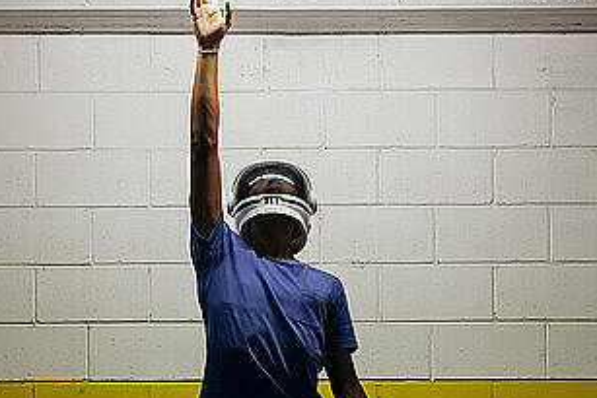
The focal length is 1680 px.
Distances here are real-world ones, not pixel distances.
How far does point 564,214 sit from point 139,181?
1.81 meters

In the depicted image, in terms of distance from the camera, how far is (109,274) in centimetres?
709

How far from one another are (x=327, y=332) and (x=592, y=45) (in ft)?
7.02

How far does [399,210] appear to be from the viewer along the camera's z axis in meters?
7.12

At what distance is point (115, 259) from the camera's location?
7091 millimetres

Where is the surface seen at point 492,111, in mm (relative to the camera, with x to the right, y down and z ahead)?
(825, -371, 7139)

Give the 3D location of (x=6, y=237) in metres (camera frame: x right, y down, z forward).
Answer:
(-1.24, 0.16, 7.11)

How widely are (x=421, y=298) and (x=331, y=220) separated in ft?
1.64

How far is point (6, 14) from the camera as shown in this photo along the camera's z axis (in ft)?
22.4

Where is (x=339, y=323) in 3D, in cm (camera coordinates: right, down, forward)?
(14, 42, 575)

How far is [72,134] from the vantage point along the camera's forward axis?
710 centimetres

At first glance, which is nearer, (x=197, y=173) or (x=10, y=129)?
(x=197, y=173)

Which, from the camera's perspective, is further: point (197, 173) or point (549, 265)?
point (549, 265)

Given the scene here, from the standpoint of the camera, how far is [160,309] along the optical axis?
708cm

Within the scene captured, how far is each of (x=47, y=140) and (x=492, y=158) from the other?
189 centimetres

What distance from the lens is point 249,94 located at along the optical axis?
7106mm

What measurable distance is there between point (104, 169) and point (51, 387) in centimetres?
94

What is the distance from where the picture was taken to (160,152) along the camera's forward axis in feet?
23.3

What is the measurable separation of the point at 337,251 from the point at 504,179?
773 millimetres

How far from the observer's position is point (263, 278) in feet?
18.4
